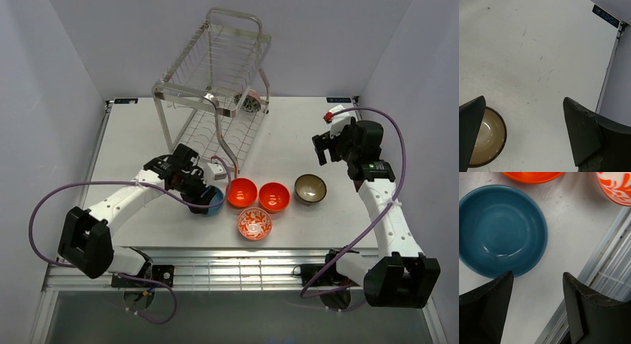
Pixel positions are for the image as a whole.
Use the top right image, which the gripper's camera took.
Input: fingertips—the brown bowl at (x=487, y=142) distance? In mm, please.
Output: 217 millimetres
